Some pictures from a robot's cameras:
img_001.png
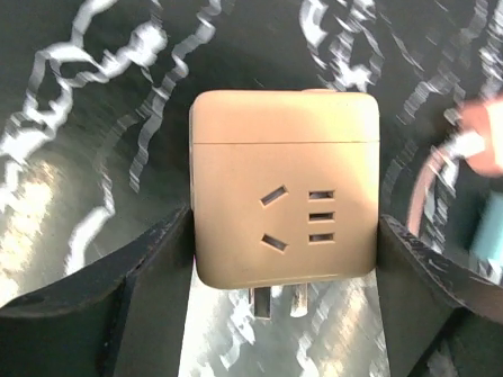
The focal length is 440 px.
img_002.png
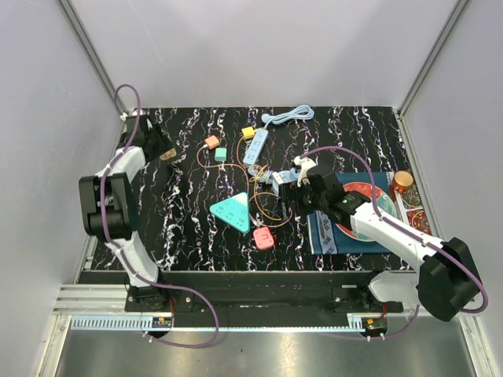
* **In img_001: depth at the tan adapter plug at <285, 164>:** 124 mm
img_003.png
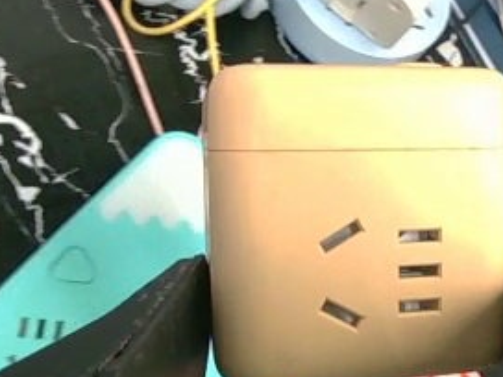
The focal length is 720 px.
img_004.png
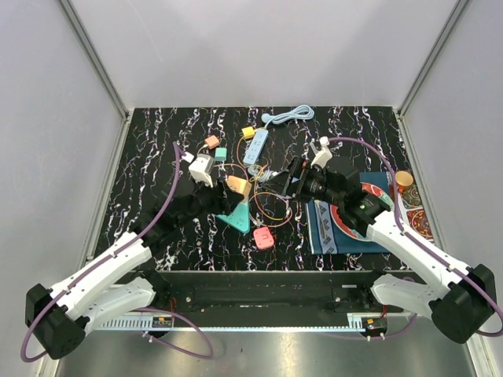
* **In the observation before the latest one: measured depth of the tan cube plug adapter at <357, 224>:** 123 mm
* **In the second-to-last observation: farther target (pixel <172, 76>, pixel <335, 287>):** Pixel <172, 76>
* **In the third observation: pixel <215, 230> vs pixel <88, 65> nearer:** Pixel <215, 230>
